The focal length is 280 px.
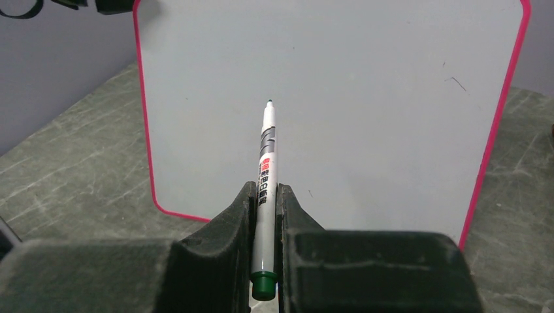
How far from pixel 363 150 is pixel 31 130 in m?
0.72

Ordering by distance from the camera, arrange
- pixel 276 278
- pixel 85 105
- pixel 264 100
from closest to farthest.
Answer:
pixel 276 278 < pixel 264 100 < pixel 85 105

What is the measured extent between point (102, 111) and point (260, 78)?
48.6 centimetres

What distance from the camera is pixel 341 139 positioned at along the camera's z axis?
31.8 centimetres

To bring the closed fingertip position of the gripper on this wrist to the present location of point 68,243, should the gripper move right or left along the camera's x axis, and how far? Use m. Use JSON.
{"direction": "left", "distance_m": 0.020}

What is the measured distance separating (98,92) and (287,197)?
726 millimetres

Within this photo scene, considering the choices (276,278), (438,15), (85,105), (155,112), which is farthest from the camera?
(85,105)

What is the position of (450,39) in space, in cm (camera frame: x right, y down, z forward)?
(16.1, -11.1, 26.9)

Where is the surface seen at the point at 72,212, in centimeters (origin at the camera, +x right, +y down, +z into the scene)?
(-35.9, 9.8, 48.0)

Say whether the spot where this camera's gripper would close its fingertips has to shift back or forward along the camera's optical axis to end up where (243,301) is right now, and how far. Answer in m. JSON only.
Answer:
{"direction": "back", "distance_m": 0.063}

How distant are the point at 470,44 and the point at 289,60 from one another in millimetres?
177

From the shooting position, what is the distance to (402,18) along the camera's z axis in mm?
274

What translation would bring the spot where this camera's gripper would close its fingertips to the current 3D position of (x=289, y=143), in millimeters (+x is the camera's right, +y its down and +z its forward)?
(14, -32, 190)

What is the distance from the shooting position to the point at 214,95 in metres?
0.35

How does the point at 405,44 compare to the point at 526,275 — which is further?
the point at 526,275

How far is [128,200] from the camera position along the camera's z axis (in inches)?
18.95

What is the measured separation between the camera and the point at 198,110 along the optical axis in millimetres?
360

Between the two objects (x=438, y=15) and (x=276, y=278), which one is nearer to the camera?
(x=276, y=278)

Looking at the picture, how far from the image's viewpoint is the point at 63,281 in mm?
31

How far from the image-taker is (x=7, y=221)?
485 mm

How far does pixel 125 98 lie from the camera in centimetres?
64.7

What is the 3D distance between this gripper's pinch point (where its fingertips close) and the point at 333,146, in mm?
188

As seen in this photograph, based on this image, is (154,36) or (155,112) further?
(155,112)

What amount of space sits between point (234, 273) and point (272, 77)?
10.90 inches

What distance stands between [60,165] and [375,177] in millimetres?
584

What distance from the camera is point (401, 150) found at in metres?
0.30

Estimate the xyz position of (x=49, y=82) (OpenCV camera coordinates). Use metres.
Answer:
(-0.510, -0.160, 0.615)
